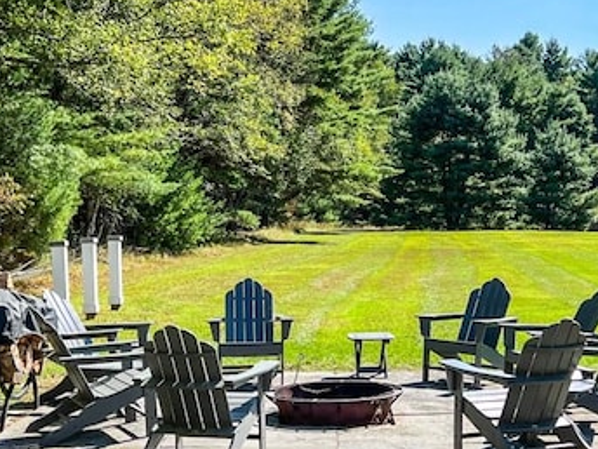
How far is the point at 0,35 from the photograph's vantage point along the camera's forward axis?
49.6 ft

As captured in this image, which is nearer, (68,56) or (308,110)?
(68,56)

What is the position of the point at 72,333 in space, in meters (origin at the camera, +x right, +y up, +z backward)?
(-1.69, -0.81, -6.36)

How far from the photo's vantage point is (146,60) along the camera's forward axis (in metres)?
15.9

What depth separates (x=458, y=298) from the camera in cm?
1405

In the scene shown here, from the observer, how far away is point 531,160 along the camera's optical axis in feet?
145

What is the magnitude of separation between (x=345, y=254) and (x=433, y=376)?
52.9 feet

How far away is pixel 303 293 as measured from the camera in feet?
48.2

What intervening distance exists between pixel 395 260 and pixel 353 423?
1666 cm

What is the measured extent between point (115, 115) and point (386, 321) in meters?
8.15

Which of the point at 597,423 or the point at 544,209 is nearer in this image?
the point at 597,423

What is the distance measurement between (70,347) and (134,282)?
10302mm

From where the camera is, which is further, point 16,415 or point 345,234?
point 345,234

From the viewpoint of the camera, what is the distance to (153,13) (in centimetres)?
1707

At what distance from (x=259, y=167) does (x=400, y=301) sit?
12139 millimetres

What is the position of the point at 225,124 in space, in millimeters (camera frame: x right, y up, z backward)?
(-1967, 2665, -22603)

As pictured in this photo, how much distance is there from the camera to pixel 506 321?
6.98 m

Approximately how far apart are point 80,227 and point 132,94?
19.3 ft

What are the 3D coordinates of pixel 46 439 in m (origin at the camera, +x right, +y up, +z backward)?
(-1.63, -1.39, -5.49)

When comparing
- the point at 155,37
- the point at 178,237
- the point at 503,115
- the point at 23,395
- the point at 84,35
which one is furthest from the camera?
the point at 503,115

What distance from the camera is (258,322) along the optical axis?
24.3ft

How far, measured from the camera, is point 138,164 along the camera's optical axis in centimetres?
1782

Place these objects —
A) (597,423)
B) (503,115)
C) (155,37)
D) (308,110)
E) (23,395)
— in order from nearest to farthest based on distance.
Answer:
(597,423), (23,395), (155,37), (308,110), (503,115)
